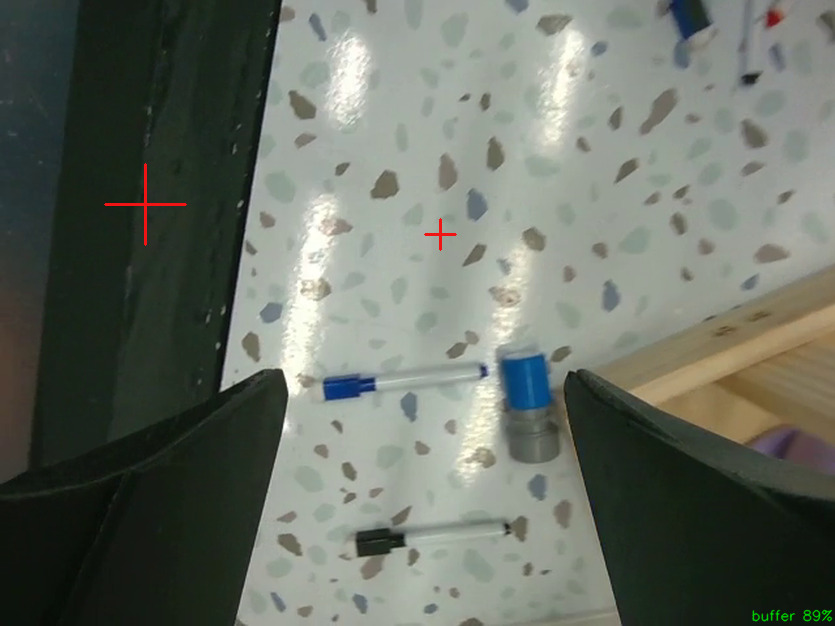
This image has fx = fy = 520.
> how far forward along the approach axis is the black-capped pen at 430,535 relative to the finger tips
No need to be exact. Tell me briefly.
Roughly 3 cm.
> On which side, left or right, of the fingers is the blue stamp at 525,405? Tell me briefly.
Right, no doubt.
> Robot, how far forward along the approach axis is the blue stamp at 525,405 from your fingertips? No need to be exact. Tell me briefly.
Still 8 cm.
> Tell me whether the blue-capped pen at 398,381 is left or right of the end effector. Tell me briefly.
Left, judging by the image.
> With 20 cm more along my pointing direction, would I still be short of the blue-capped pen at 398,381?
nope
